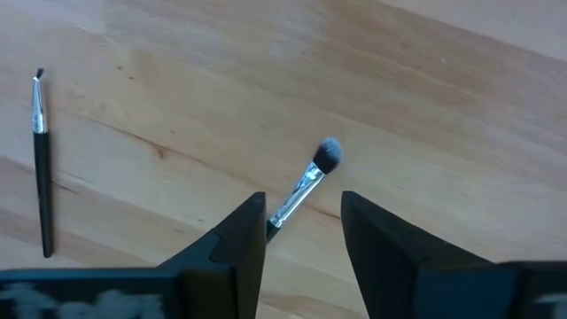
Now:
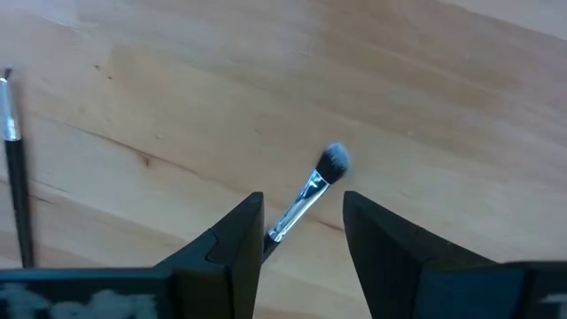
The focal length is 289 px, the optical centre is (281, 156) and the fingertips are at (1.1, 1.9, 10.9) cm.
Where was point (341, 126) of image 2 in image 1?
[335, 123]
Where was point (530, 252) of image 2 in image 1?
[513, 241]
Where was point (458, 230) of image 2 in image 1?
[444, 219]
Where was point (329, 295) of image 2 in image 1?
[326, 280]
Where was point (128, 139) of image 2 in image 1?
[145, 133]
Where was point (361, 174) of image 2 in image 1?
[353, 165]
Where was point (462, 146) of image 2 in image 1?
[445, 143]
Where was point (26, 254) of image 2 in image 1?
[46, 239]
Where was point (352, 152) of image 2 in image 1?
[345, 146]
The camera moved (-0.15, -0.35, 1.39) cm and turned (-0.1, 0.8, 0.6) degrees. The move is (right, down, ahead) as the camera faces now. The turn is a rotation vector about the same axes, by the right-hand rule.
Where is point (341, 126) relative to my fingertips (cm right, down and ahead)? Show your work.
Same point in image 1: (335, 123)
Lens distortion: small
With the camera's turn undone = (335, 123) rotated by (0.1, -0.8, -0.6) degrees = (330, 122)
Disparity in x = 330 - 341 = -11 px
Pixels from centre = 330 - 281 = 49 px
Depth = (focal length * move right - pixels from centre * move ahead) / disparity = (289 * (-0.15) - 49 * 1.39) / (-11) = (-43.35 - 68.11) / (-11) = -111.46 / (-11) = 10.1 cm
Right of the camera = (x - centre x) * depth / focal length = (341 - 281) * 10.1 / 289 = 2.1 cm
Down from the camera = (y - centre y) * depth / focal length = (126 - 156) * 10.1 / 289 = -1.0 cm
From the fingertips = (right, down, depth) - fingertips = (2.1, -1.0, 10.1) - (1.1, 1.9, 10.9) = (1.0, -2.9, -0.8) cm
Between the fingers? no
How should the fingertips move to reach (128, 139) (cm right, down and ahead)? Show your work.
Same point in image 1: (145, 133)
Lens distortion: small
With the camera's turn undone = (145, 133) rotated by (0.1, -0.8, -0.6) degrees = (140, 134)
Disparity in x = 140 - 128 = 12 px
Pixels from centre = 140 - 281 = -141 px
Depth = (focal length * move right - pixels from centre * move ahead) / disparity = (289 * (-0.15) - (-141) * 1.39) / 12 = (-43.35 - (-195.99)) / 12 = 152.64 / 12 = 12.7 cm
Right of the camera = (x - centre x) * depth / focal length = (128 - 281) * 12.7 / 289 = -6.7 cm
Down from the camera = (y - centre y) * depth / focal length = (139 - 156) * 12.7 / 289 = -0.7 cm
From the fingertips = (right, down, depth) - fingertips = (-6.7, -0.7, 12.7) - (1.1, 1.9, 10.9) = (-7.8, -2.6, 1.8) cm
Between the fingers? no
